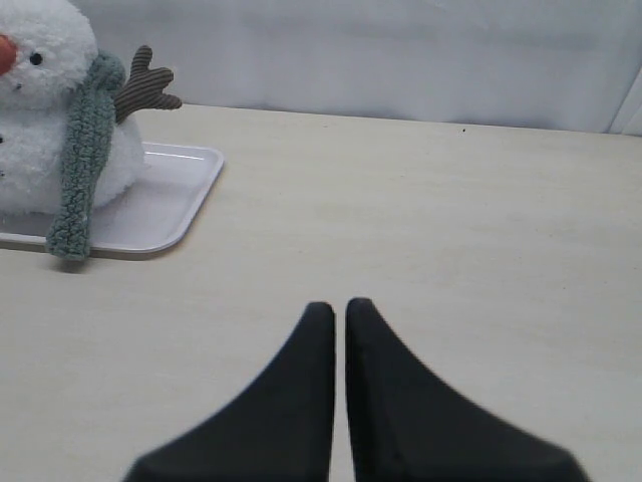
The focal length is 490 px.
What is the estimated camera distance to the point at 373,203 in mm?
513

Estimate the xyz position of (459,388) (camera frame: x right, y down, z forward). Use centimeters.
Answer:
(9.2, 11.0, 32.8)

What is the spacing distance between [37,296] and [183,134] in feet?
0.980

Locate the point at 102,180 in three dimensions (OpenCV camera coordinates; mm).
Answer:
(-189, -36, 433)

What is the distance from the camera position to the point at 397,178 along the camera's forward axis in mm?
561

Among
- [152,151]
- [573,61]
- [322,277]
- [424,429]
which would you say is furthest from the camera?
[573,61]

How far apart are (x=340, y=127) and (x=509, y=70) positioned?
23.0 cm

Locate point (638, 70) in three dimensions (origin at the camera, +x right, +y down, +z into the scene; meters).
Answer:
(0.407, -0.193, 0.637)

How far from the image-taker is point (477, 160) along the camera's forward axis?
611mm

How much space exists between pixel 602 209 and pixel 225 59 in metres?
0.495

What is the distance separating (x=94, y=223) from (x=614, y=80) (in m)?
0.644

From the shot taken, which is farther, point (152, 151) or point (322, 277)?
point (152, 151)

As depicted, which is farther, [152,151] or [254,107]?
[254,107]

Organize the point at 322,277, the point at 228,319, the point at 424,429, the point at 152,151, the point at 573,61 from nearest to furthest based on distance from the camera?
the point at 424,429 < the point at 228,319 < the point at 322,277 < the point at 152,151 < the point at 573,61

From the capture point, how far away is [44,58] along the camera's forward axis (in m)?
0.371

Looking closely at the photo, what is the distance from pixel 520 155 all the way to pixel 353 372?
1.969 feet

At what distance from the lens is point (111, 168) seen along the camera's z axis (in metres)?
0.433

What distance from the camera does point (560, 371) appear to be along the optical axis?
1.138 ft

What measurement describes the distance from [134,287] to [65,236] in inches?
2.64

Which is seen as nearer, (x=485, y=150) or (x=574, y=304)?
(x=574, y=304)

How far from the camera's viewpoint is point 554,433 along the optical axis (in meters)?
0.307

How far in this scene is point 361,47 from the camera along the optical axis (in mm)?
647

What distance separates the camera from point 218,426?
65mm
